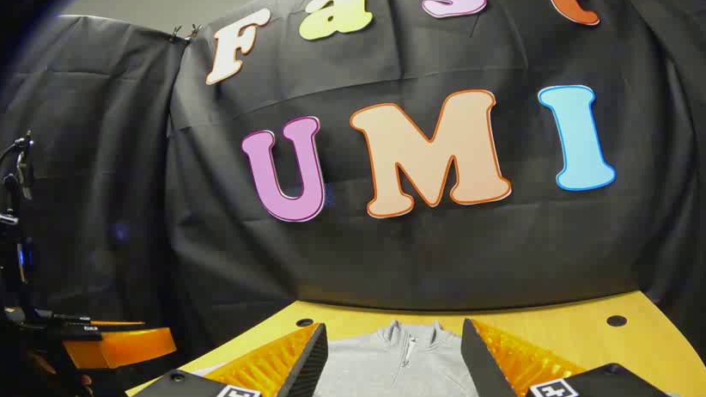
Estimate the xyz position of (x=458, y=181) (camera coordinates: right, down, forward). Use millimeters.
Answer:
(261, -50, 652)

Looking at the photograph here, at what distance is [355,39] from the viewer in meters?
0.691

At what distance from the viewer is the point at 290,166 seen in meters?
0.774

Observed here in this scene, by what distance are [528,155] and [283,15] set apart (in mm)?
918

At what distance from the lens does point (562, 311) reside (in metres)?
0.522

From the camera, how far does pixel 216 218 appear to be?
0.857 m

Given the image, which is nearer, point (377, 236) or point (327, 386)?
point (327, 386)

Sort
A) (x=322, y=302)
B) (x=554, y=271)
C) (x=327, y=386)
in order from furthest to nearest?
(x=322, y=302) > (x=554, y=271) > (x=327, y=386)

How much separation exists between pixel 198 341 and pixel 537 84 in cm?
157.9

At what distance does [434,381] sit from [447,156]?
0.579 meters

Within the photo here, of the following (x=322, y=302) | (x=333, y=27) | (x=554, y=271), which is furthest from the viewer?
(x=322, y=302)

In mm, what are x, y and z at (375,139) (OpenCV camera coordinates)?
(56, -172, 693)

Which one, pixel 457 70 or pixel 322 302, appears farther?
pixel 322 302

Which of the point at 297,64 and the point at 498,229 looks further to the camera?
the point at 297,64

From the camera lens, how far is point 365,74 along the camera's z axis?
0.691m

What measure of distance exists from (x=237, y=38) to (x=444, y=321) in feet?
4.062

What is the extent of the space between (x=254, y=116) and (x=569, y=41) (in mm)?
1006

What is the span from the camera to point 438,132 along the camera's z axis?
649 millimetres

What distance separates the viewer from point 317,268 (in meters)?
0.813

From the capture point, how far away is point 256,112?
78.5 centimetres

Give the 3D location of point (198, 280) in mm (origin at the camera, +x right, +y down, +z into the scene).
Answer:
(-595, 336, 885)

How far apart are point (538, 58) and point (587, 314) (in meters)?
0.814

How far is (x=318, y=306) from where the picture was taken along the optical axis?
0.891 metres
